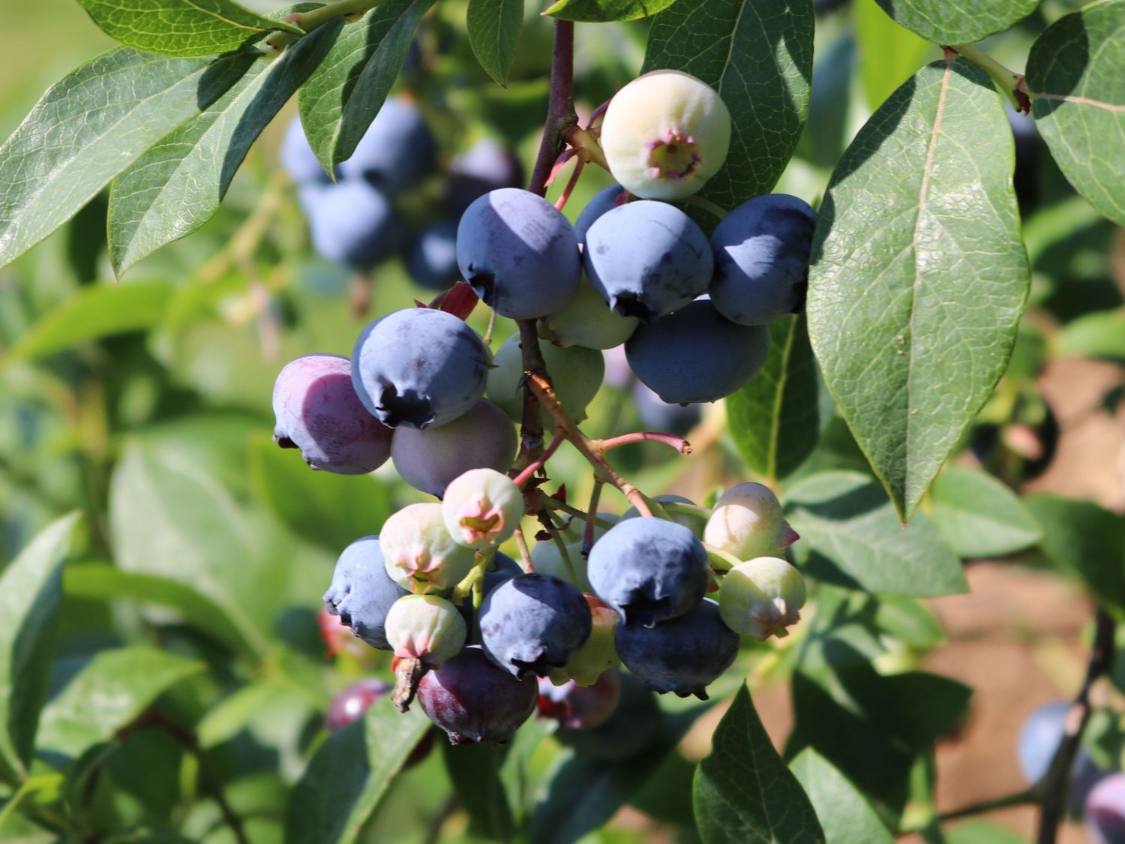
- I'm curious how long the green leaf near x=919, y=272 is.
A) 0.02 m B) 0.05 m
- B
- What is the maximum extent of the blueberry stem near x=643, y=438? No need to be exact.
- 0.01 m
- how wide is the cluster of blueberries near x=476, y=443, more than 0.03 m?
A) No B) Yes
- B
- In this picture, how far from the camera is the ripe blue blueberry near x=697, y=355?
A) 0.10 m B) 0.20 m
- B
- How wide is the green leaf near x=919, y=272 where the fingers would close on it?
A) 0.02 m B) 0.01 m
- A
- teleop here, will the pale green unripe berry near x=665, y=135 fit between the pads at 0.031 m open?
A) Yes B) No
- A
